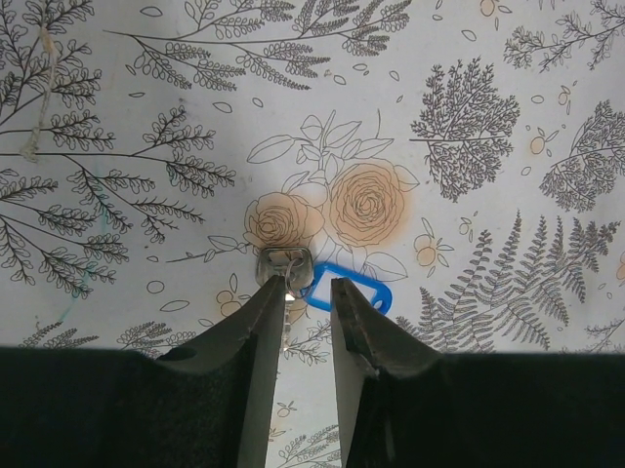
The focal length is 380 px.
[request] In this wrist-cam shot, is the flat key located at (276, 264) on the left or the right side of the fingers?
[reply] left
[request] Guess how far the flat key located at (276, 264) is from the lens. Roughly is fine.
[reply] 16 cm
